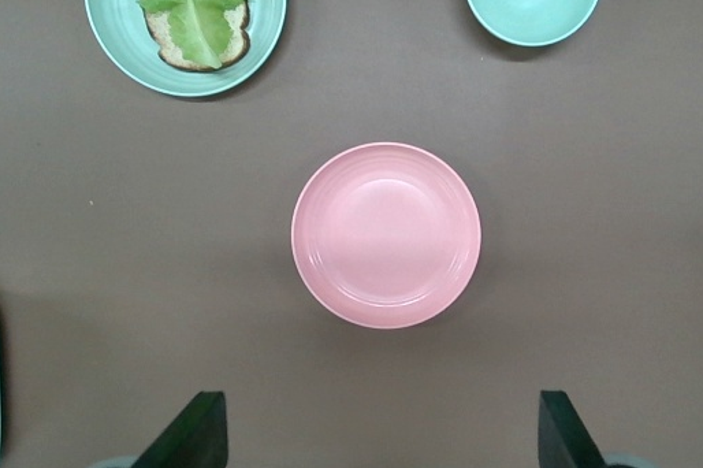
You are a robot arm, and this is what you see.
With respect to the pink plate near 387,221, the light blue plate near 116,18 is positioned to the left in the frame.
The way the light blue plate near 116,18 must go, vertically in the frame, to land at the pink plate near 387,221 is down.
